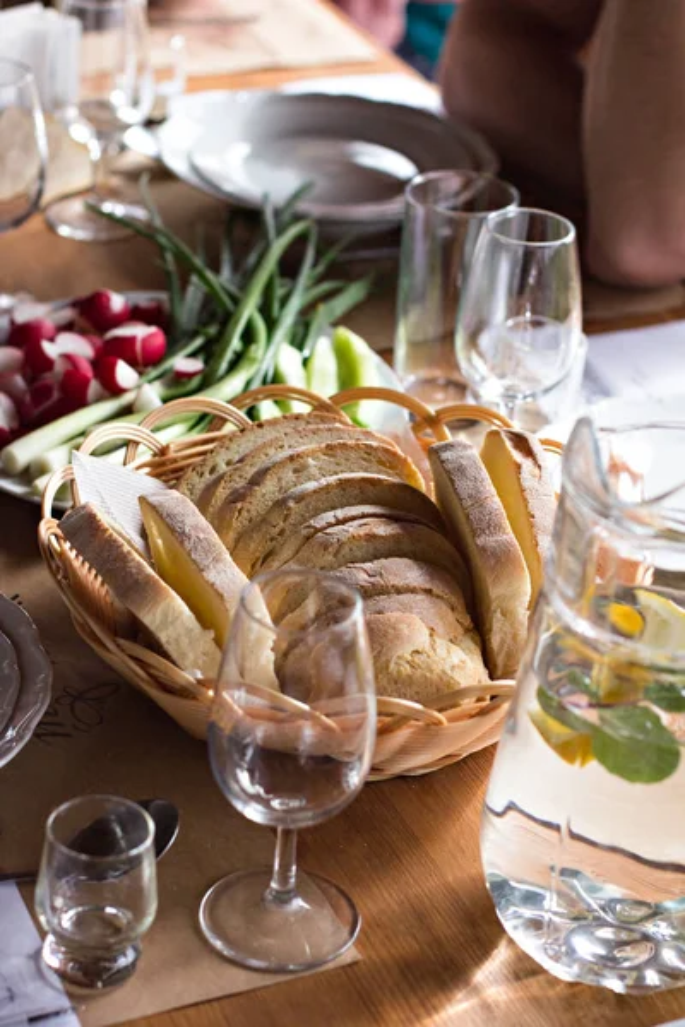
Input: is the stacked plate located at <315, 153> nearer to camera compared to the wine glass located at <290, 762>
(Y/N)
Output: N
Input: does the wicker bread basket exceed 2000 mm in distance from the camera
(Y/N)
Output: N
Input: How far away from the viewer does pixel <398, 498> sit? (Unit: millimetres) No need to be exact.
Output: 1103 mm
Input: ok so the bread slice located at <485, 552> and pixel <565, 690>, which one is further away from the camera in this shot
Output: the bread slice located at <485, 552>
Input: What's the 3D distance the bread slice located at <485, 552> to the stacked plate located at <315, 153>? (Unit: millimetres) No need to be exact.
Output: 722 mm
